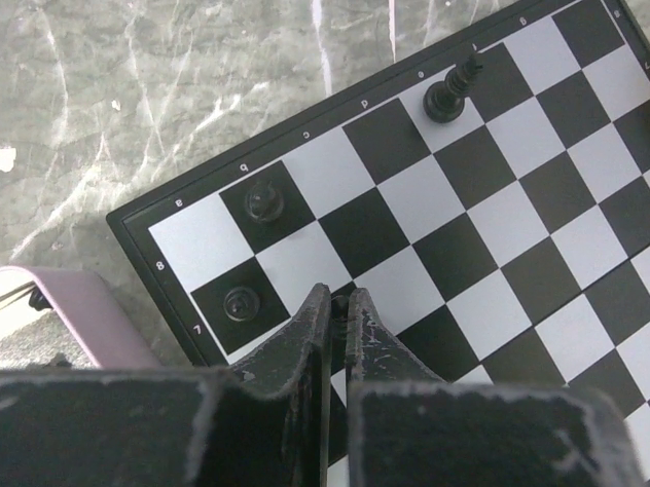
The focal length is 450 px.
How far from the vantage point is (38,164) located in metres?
0.211

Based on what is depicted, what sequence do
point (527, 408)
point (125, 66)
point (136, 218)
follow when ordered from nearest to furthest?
point (527, 408)
point (136, 218)
point (125, 66)

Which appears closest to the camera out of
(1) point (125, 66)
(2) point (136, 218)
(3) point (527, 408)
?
(3) point (527, 408)

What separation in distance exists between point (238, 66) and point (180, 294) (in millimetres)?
114

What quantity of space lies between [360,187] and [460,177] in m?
0.049

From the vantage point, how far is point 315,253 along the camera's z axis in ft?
0.657

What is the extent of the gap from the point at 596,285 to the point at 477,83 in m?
0.116

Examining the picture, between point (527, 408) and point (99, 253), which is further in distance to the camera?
point (99, 253)

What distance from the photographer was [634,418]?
8.03 inches

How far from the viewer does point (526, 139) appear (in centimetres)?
21.2

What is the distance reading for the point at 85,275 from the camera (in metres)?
0.196

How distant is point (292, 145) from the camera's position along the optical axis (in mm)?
204

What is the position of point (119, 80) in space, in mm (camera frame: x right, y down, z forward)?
(-96, -77, 217)

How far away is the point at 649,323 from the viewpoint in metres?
0.209

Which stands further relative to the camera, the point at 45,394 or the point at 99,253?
the point at 99,253

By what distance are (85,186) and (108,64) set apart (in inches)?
2.33

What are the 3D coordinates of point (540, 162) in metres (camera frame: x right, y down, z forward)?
(0.107, -0.040, 0.212)

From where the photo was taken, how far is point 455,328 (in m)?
0.202

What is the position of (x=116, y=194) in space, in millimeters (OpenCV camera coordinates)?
(-95, -22, 213)

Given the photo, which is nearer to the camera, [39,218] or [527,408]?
[527,408]

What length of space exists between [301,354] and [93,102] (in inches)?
7.29

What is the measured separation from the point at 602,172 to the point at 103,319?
0.785ft

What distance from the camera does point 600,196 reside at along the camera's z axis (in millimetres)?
213
